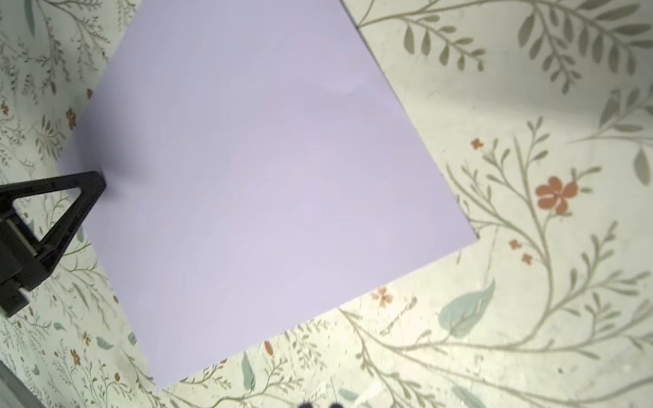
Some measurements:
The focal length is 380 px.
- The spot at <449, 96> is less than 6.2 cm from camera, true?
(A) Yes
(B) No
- (B) No
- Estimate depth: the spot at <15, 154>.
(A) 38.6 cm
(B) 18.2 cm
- (A) 38.6 cm
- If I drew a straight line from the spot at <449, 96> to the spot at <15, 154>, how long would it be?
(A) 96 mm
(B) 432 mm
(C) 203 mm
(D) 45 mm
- (B) 432 mm
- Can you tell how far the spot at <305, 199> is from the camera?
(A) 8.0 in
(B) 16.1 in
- (A) 8.0 in
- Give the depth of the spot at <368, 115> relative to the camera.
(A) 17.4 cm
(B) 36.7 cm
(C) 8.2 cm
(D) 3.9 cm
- (A) 17.4 cm
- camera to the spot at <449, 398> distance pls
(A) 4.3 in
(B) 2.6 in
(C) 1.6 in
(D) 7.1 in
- (D) 7.1 in
